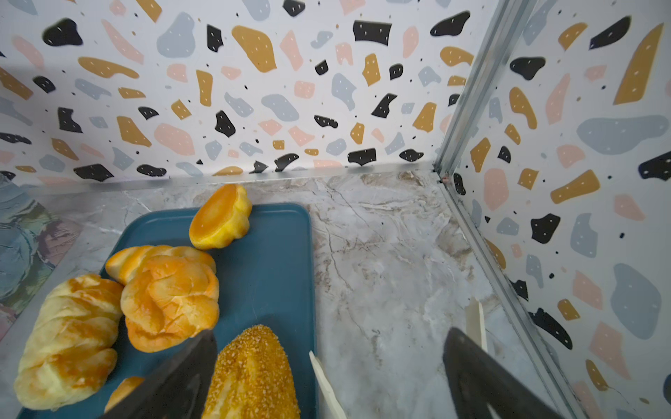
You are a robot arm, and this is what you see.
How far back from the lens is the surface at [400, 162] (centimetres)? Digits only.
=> 48.4
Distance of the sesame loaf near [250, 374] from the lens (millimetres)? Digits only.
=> 195
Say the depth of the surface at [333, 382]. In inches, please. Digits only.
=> 9.4
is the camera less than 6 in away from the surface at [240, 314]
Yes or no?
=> no
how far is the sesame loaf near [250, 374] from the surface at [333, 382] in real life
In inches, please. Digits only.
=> 3.6
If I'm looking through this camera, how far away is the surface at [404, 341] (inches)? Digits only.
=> 10.4
